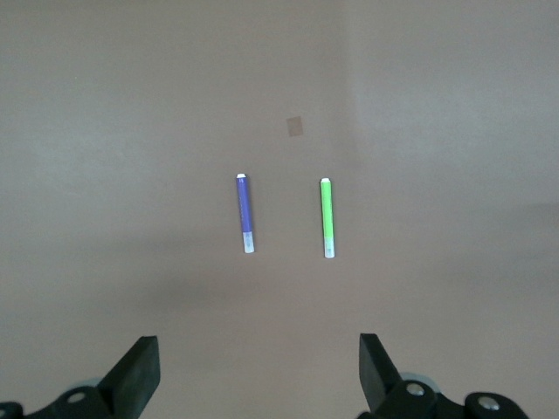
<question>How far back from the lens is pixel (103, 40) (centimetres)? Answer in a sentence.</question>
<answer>The distance from the camera to pixel (103, 40) is 54.5 cm.</answer>
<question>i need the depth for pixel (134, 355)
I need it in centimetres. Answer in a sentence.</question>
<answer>The estimated depth of pixel (134, 355) from the camera is 13.0 cm.</answer>
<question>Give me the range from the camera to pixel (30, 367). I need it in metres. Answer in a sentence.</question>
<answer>Pixel (30, 367) has a depth from the camera of 0.613 m.</answer>
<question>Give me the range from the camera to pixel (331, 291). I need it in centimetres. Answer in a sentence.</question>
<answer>Looking through the camera, pixel (331, 291) is about 57.9 cm away.</answer>
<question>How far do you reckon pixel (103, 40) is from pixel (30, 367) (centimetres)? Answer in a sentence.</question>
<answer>In the real scene, pixel (103, 40) and pixel (30, 367) are separated by 59.0 cm, point to point.</answer>
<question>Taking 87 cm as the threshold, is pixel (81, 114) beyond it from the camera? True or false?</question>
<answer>False.</answer>
